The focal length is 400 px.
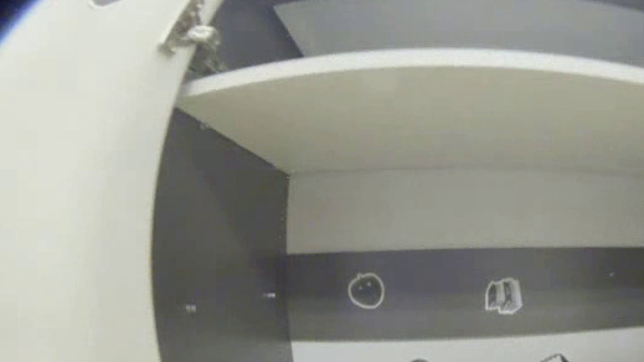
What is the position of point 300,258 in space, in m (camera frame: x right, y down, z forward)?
(-0.030, 0.116, 0.536)

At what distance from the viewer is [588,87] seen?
24.5cm

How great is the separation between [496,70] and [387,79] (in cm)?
7.8

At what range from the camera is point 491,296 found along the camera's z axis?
44.8 centimetres

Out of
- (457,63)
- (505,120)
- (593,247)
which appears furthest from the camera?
(593,247)

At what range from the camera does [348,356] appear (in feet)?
1.57

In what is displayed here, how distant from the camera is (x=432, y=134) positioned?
0.39 meters

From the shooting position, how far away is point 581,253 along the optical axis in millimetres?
429

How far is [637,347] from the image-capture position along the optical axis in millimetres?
361

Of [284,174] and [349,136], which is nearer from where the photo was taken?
[349,136]

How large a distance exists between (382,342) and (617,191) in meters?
0.41

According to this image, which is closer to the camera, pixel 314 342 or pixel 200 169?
pixel 200 169

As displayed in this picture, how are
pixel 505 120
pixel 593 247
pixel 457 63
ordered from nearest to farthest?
1. pixel 457 63
2. pixel 505 120
3. pixel 593 247

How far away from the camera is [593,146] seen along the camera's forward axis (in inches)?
14.24

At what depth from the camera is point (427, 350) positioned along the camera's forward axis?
45.2 cm

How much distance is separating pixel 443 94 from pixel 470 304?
1.031 ft

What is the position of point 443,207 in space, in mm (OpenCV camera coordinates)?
(159, 39, 503)

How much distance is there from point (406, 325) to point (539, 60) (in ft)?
1.28

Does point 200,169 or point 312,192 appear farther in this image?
point 312,192

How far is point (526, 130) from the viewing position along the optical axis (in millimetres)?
353

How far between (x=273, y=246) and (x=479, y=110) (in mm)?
311

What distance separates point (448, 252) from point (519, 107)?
25.4cm

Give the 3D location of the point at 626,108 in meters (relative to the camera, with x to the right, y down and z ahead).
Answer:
(0.238, -0.088, 0.260)
